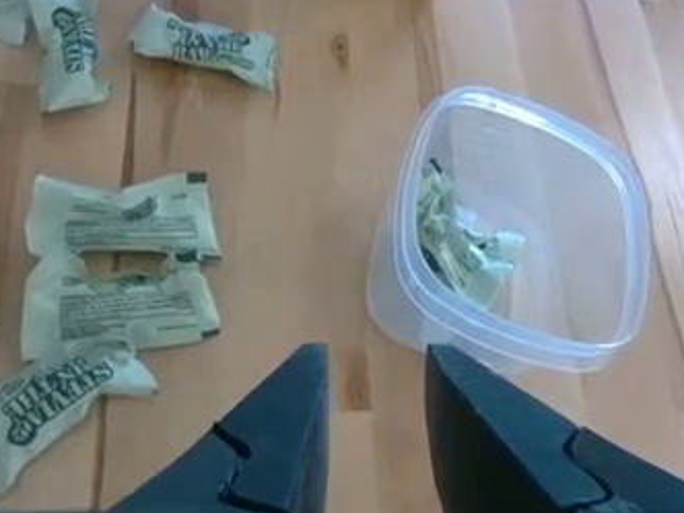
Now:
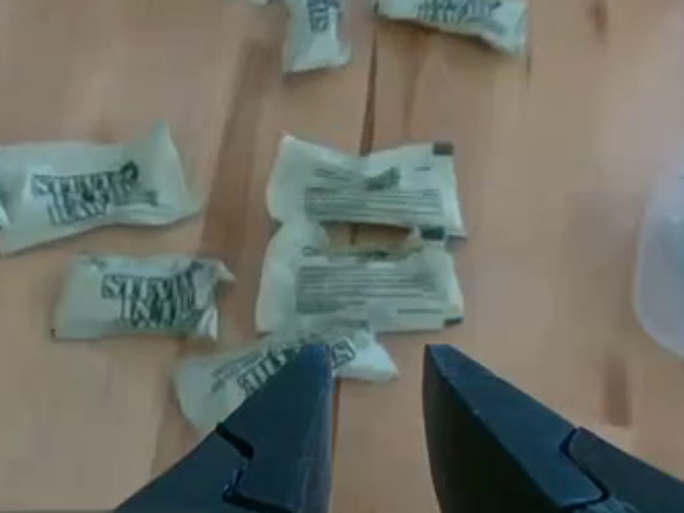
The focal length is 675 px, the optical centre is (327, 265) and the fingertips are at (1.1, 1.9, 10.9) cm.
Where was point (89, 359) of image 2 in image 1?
out of view
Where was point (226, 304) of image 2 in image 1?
out of view
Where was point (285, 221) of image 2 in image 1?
[44, 255]
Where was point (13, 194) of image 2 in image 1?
out of view
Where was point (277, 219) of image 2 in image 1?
[35, 254]
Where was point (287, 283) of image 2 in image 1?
[50, 312]
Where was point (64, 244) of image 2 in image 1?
out of view
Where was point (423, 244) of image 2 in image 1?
[178, 266]
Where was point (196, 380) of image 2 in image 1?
out of view
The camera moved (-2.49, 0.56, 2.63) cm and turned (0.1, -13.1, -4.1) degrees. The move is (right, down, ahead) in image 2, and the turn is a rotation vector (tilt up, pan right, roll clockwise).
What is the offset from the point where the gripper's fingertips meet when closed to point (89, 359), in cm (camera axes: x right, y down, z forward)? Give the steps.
In image 1: out of view, so can't triangulate
Depth by eye ≈ 17.7 cm
Right of the camera = (x − centre x) × depth / focal length = (89 − 327) × 17.7 / 675 = -6.2 cm
Down from the camera = (y − centre y) × depth / focal length = (359 − 265) × 17.7 / 675 = 2.5 cm
From the fingertips = (right, down, depth) − fingertips = (-6.2, 2.5, 17.7) − (1.1, 1.9, 10.9) = (-7.3, 0.6, 6.8) cm
Between the fingers? no
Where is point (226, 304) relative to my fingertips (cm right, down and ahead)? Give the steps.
In image 1: out of view, so can't triangulate
Depth by eye ≈ 18.8 cm
Right of the camera = (x − centre x) × depth / focal length = (226 − 327) × 18.8 / 675 = -2.8 cm
Down from the camera = (y − centre y) × depth / focal length = (304 − 265) × 18.8 / 675 = 1.1 cm
From the fingertips = (right, down, depth) − fingertips = (-2.8, 1.1, 18.8) − (1.1, 1.9, 10.9) = (-3.9, -0.8, 7.9) cm
Between the fingers? no
